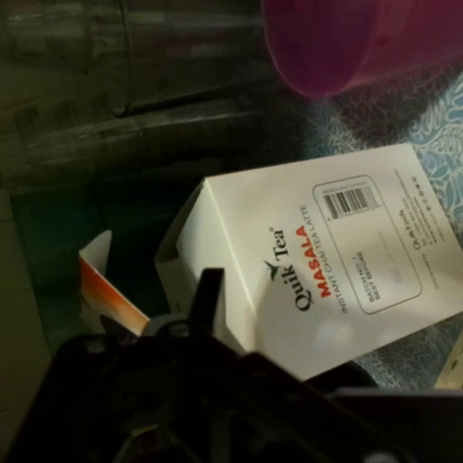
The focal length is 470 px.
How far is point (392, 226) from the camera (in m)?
0.24
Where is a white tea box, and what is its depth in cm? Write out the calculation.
Location: (353, 251)
Edges: (266, 167), (348, 361)
Span in pixels = √((348 − 266)² + (361 − 167)²) = 211 px
Actual span ≈ 9.5 cm
Depth = focal length × actual span / span in pixels = 470 × 9.5 / 211 = 21.2 cm
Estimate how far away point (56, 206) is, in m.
0.38
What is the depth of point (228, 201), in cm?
21.0
